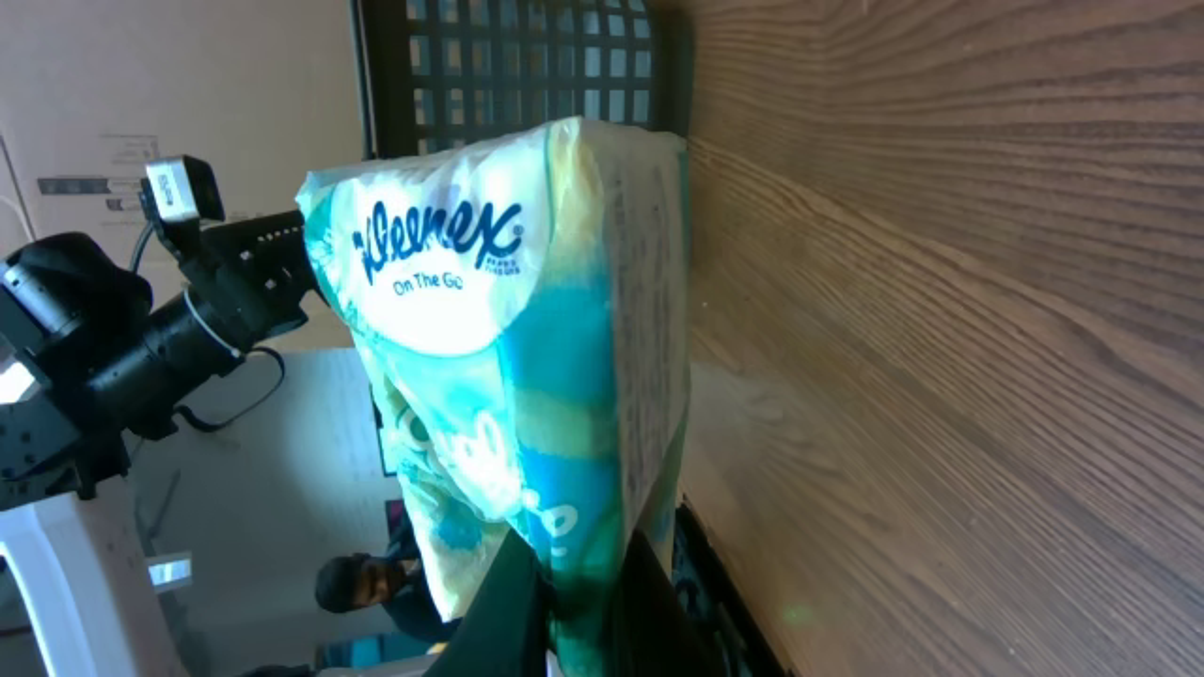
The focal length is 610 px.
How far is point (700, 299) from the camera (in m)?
0.567
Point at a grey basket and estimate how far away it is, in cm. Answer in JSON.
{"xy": [478, 66], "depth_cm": 46.4}
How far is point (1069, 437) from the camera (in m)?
0.249
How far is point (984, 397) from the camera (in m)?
0.287
